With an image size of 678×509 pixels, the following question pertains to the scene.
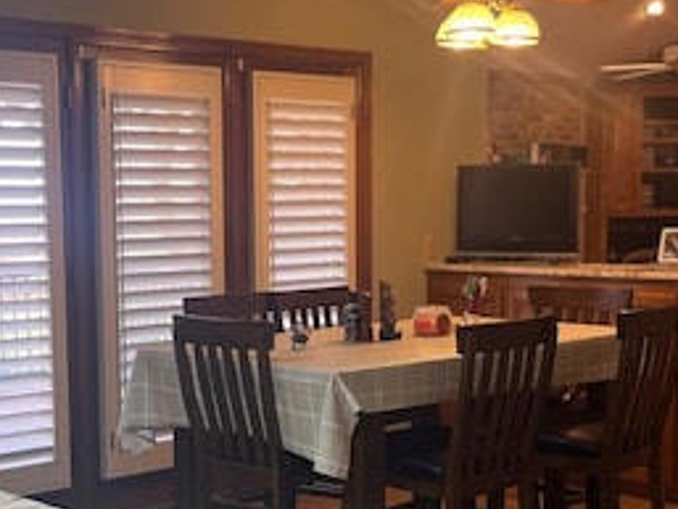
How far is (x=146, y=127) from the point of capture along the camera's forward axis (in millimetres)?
5443

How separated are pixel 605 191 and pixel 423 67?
381 cm

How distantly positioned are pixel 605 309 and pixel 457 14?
126 centimetres

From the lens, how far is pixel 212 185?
569 cm

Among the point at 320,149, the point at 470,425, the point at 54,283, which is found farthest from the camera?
the point at 320,149

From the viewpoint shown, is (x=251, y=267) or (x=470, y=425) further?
(x=251, y=267)

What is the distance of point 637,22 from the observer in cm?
908

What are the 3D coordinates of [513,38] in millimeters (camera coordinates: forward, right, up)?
(4973, 666, 829)

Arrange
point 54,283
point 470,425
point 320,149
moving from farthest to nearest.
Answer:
point 320,149
point 54,283
point 470,425

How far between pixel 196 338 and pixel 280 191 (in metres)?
2.20

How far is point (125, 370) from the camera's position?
5.38 m

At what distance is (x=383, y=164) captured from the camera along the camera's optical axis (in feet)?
21.4

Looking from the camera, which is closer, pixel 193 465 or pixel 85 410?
pixel 193 465

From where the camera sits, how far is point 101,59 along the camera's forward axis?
5276 mm

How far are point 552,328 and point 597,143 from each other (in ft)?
20.9

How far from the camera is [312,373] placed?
3.71m

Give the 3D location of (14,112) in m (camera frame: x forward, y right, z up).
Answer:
(5.01, -1.30, 0.57)

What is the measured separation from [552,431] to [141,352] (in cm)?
141

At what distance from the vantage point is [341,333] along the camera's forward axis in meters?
4.70

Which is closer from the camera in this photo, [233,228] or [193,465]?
[193,465]

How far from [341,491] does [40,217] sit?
195 centimetres

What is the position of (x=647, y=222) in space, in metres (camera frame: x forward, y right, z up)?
(10.21, 2.44, 0.24)

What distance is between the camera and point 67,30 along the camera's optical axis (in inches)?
204
